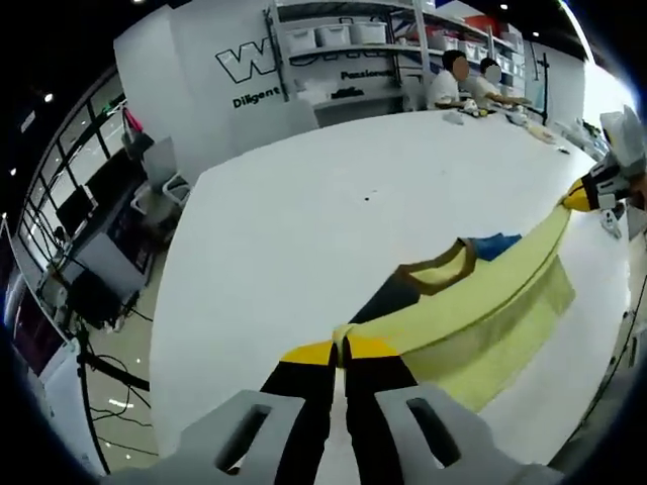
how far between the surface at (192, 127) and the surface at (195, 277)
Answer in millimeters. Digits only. 2263
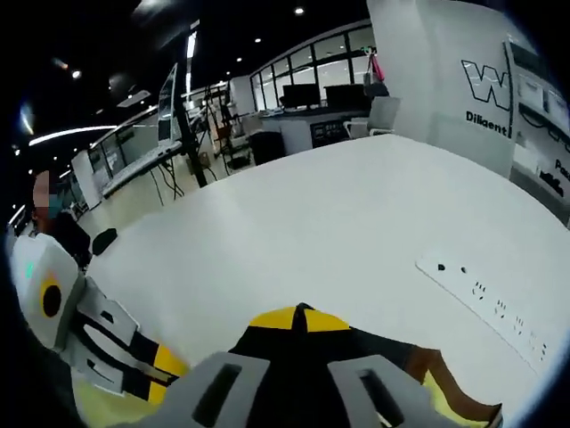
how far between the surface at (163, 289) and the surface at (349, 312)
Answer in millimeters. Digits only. 226
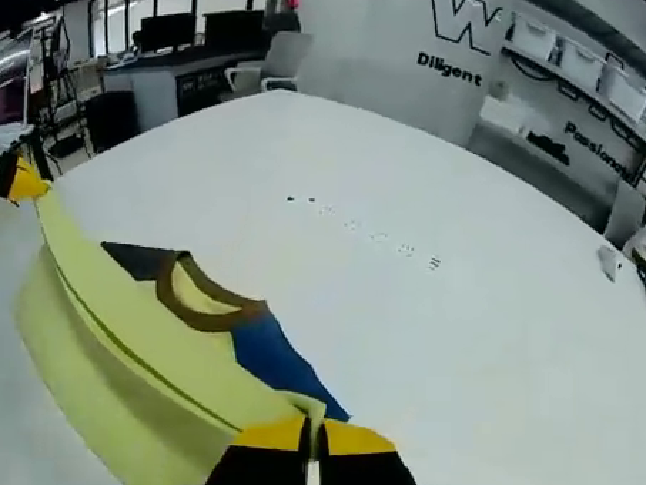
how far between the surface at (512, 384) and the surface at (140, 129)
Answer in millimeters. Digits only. 2666
